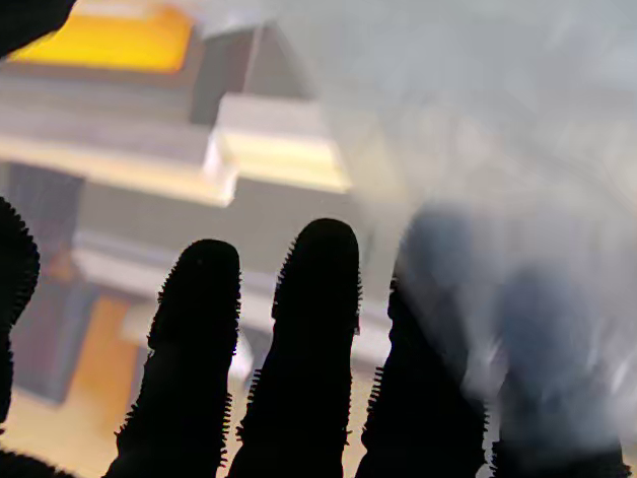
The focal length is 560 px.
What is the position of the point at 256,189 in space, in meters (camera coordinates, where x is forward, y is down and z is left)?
(0.503, -0.045, 0.058)

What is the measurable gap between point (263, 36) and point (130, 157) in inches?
7.06

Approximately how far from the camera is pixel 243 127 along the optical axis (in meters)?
0.51

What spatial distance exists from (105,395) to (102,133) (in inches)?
10.79

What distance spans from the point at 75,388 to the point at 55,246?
156 mm

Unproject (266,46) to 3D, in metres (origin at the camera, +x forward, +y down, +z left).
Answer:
(0.502, -0.174, 0.049)

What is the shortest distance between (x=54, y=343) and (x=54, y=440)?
0.11 metres

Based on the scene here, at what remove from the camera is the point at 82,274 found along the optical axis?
0.57 meters

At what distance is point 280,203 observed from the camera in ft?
1.62

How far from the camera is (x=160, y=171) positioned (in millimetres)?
536

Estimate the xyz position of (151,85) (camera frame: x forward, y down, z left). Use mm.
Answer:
(541, -153, 168)

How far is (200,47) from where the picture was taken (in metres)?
0.52

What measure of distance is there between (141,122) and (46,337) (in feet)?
0.86

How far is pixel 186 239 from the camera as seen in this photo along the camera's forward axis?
1.730 ft

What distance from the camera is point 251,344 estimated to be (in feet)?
1.64

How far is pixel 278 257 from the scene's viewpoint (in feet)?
1.63

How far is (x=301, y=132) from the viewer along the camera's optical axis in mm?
487

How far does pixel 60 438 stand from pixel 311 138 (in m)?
0.43
